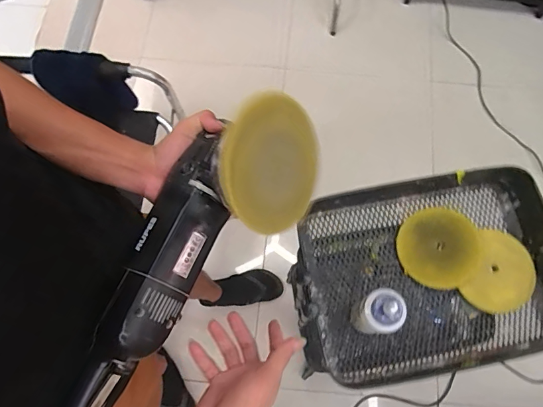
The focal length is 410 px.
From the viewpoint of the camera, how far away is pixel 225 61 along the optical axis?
1.964 metres

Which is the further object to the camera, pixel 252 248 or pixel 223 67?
pixel 223 67

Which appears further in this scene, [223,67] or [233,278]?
[223,67]

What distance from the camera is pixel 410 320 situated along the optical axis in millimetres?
696

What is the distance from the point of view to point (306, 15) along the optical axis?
1.844 meters

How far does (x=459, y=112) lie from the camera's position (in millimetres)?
1669

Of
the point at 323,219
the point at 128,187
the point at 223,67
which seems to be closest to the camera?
the point at 128,187

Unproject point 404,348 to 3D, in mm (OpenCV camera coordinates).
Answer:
(228, 249, 680)

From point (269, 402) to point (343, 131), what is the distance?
1.590 meters

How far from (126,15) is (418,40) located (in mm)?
1397

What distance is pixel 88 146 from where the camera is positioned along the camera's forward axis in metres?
0.467

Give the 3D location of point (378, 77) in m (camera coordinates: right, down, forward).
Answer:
(0.466, -0.551, 1.747)

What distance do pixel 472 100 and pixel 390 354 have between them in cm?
137.5

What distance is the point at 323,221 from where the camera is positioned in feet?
2.505

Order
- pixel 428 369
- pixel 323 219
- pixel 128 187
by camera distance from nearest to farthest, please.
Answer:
pixel 128 187 < pixel 428 369 < pixel 323 219

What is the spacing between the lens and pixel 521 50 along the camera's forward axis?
1.707 meters

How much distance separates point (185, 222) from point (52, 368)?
18.6cm

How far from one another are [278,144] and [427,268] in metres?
0.425

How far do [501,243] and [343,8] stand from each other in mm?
1471

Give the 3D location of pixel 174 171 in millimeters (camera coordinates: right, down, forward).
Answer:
(-109, -36, 469)

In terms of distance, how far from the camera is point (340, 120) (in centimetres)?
187.5

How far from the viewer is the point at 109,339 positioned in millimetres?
423

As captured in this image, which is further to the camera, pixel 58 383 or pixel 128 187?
pixel 128 187
